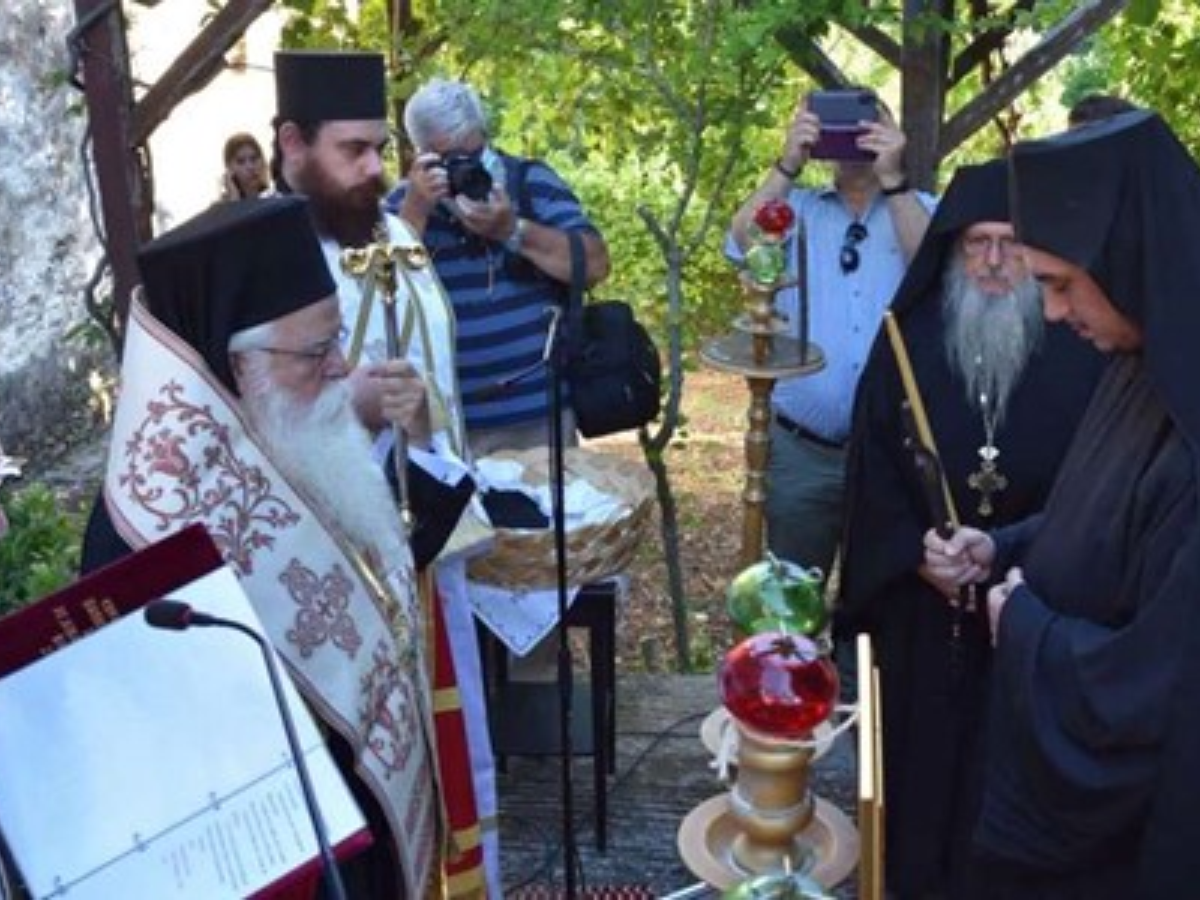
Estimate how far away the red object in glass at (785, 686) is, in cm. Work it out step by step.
Endpoints: (718, 684), (839, 684)
Physical size ≈ 14.2 cm
Apparent size = 839 - 718 = 121 px
Focal length ≈ 1570 px
Distance = focal length × physical size / apparent size = 1570 × 14.2 / 121 = 184.2 cm
